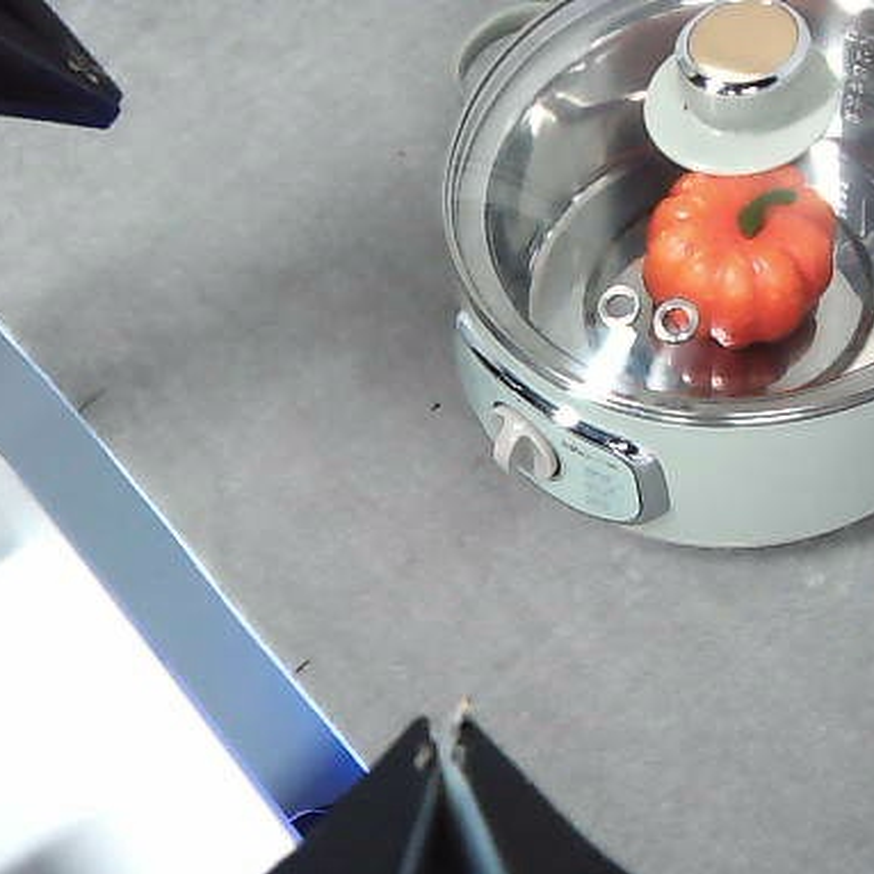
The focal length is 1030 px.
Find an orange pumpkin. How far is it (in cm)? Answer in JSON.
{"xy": [740, 245], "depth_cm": 43.1}
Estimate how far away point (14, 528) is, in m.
0.584
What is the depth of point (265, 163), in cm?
65.7
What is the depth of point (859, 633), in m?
0.465
